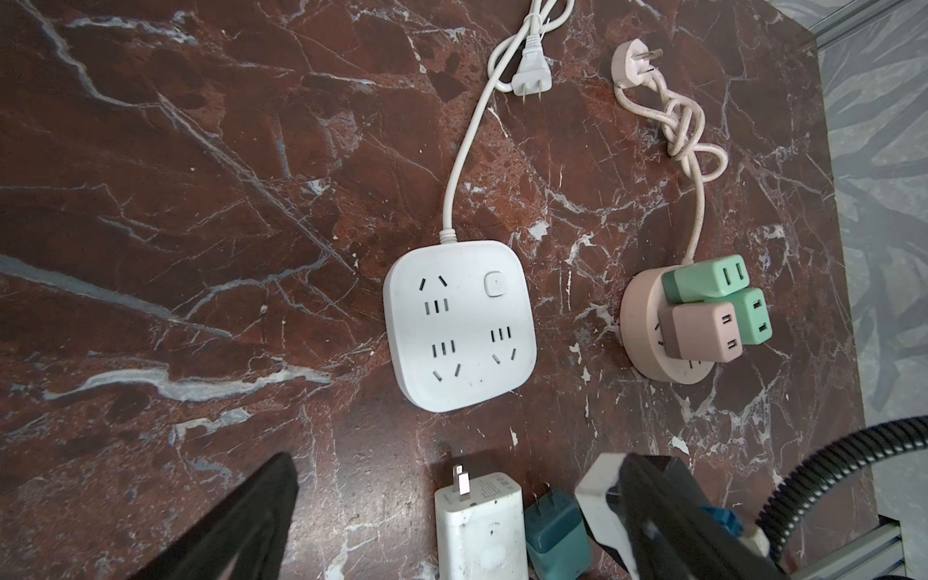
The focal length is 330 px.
Prompt: Camera's view: is rightward or leftward the way to push the white charger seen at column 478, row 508 so it ends up touching the teal plug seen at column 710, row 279?
A) leftward B) rightward
Response: B)

Prompt: Suppose the teal plug is pushed on its left side, camera view. Does it slide toward the white square power strip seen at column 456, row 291?
A) no B) yes
Response: A)

